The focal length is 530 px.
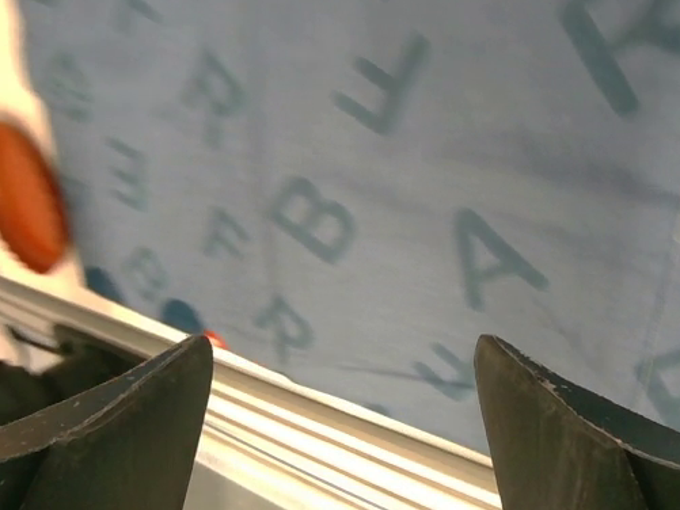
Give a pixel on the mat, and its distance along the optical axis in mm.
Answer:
(464,141), 274 mm

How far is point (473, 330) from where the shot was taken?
315mm

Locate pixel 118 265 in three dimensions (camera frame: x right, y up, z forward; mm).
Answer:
(-217, -10, 528)

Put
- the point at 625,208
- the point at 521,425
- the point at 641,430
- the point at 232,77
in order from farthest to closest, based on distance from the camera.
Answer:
the point at 232,77
the point at 625,208
the point at 521,425
the point at 641,430

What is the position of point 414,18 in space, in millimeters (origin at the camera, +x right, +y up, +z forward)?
(37, 118, 265)

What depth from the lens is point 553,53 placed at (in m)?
0.235

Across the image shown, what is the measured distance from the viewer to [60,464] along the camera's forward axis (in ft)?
0.233

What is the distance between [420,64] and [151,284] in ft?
1.126

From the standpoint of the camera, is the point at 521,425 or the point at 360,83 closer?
the point at 521,425

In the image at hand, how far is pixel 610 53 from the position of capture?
0.222 metres

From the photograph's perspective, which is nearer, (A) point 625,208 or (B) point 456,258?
(A) point 625,208

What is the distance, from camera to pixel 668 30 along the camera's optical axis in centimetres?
20.8

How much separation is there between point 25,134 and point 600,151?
53.5 cm

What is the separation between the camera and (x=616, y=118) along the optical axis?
0.229 metres

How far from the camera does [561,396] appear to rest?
0.313 feet

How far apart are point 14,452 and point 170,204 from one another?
39.0cm

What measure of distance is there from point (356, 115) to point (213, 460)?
1.401ft

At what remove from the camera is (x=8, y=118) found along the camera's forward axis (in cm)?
54.9
